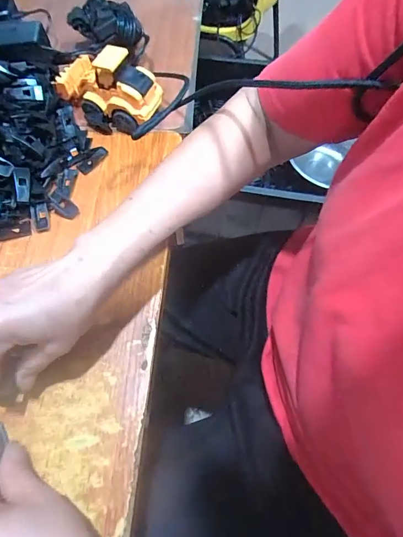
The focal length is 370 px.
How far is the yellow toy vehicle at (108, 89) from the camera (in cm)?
45.9
